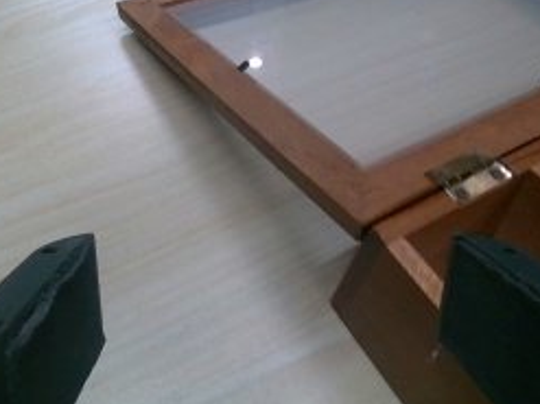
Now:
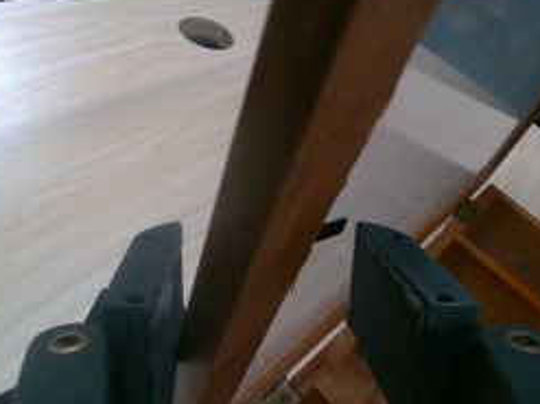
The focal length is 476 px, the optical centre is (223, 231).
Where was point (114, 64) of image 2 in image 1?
out of view
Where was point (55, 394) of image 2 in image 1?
on the gripper
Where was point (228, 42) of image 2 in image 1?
out of view
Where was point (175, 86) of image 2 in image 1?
out of view
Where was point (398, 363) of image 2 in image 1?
on the gripper
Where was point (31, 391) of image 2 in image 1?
on the gripper
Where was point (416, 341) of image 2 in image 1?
on the gripper
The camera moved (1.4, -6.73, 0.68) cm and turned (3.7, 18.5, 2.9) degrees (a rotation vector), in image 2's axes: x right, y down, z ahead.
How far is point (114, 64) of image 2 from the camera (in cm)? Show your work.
Match in image 1: out of view, so can't triangulate
Depth ≈ 34.1 cm
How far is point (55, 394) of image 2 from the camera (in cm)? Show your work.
Match in image 1: it moves with the camera, so can't triangulate
Depth ≈ 5.8 cm
